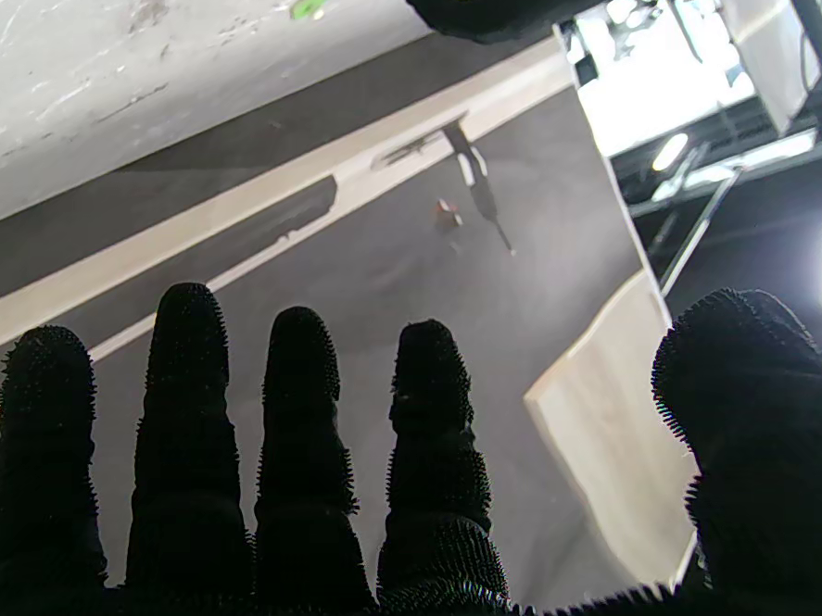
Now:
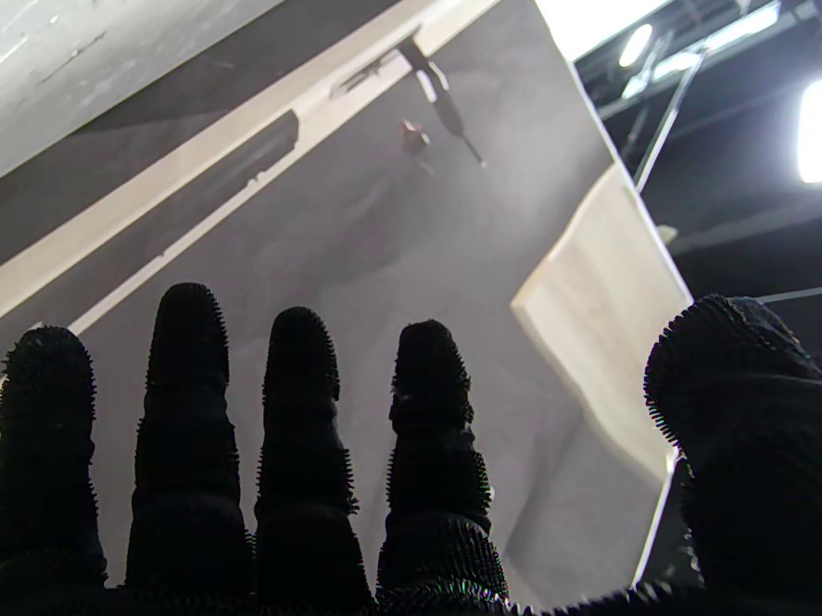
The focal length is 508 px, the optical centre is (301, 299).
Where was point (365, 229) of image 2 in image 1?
[387, 300]
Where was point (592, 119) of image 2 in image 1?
[625, 222]
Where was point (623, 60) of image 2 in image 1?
[656, 164]
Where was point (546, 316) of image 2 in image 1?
[558, 414]
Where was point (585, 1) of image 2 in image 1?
[625, 104]
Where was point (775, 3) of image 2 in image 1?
[812, 131]
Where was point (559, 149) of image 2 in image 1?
[589, 248]
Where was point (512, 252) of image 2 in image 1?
[531, 344]
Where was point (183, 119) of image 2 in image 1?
[226, 169]
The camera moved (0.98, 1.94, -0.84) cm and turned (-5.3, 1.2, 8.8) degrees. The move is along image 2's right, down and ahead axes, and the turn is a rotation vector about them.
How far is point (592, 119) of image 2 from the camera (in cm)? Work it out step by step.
Match in image 1: (625, 222)
Lens distortion: small
Without the rotation = (625, 222) rotated by (5.3, -1.2, -8.8) degrees = (598, 126)
Parallax in y = 126 - 119 = 7 px, too small to triangulate
Depth by eye ≈ 107.2 cm
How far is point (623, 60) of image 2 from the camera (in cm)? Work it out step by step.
Match in image 1: (656, 164)
Lens distortion: small
Without the rotation = (656, 164) rotated by (5.3, -1.2, -8.8) degrees = (623, 61)
Parallax in y = 61 - 60 = 1 px, too small to triangulate
Depth by eye ≈ 343.2 cm
